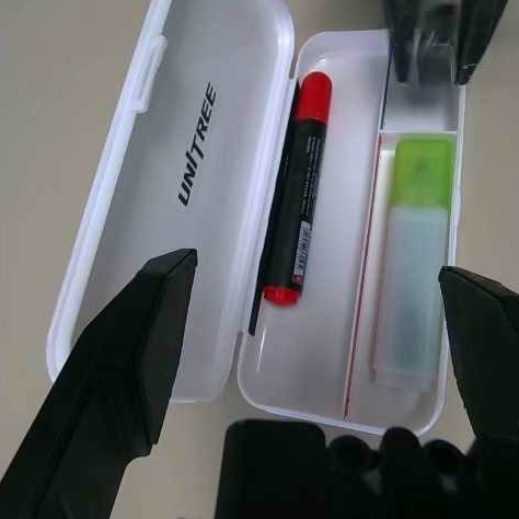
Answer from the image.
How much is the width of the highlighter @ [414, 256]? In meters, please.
About 0.027m.

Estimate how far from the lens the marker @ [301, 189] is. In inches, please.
About 8.2in.

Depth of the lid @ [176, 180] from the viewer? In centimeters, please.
About 16.6cm.

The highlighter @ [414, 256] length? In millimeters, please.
About 119mm.

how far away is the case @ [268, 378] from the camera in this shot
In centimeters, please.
About 19.5cm.

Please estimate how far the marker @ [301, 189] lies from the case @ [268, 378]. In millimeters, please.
About 90mm.

